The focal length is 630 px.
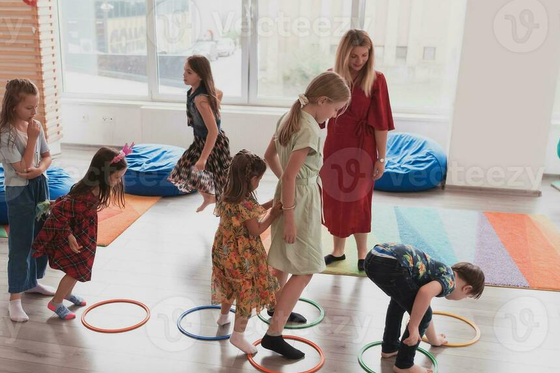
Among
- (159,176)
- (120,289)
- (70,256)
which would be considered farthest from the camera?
(159,176)

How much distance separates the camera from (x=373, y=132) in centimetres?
389

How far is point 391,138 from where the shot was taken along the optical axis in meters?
6.61

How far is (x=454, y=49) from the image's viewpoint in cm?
663

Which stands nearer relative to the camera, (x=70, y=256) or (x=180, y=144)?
(x=70, y=256)

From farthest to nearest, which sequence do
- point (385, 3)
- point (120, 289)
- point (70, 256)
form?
point (385, 3), point (120, 289), point (70, 256)

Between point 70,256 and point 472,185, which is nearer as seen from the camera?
point 70,256

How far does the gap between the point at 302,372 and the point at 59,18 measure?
5929 mm

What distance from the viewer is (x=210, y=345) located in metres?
3.15

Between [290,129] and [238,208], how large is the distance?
1.43ft

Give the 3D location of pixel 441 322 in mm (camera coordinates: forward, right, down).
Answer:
(3515, 873, 743)

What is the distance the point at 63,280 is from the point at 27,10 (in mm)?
4285

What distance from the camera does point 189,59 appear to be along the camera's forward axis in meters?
4.03

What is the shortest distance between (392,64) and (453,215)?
85.5 inches

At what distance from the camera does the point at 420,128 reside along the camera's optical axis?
672cm

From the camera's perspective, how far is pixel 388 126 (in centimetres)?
388

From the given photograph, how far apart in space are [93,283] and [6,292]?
0.51 metres

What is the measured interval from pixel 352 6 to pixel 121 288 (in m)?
4.24

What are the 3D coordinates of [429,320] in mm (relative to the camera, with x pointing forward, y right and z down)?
(3082, 711, 643)

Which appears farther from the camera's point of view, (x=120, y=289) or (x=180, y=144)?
(x=180, y=144)

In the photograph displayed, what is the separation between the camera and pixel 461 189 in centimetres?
615

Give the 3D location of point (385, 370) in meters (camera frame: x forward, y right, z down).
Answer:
(3.01, 0.49, 0.87)

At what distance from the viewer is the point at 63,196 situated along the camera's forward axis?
312cm
